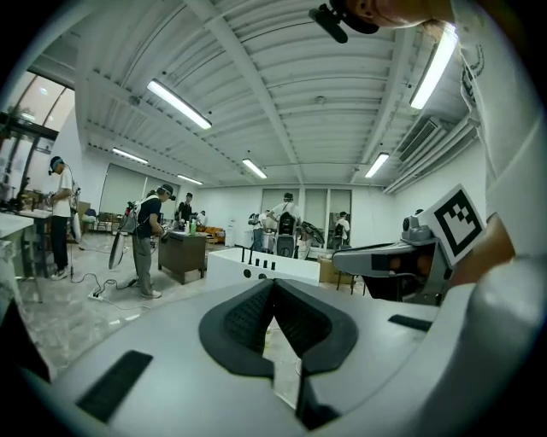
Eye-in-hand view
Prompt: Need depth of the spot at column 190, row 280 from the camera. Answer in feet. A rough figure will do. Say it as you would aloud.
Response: six feet

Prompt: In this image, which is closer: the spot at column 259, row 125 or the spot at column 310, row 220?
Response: the spot at column 259, row 125

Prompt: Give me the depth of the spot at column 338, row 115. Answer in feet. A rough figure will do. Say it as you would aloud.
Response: six feet

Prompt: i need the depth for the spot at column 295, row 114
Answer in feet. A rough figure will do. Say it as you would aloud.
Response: six feet

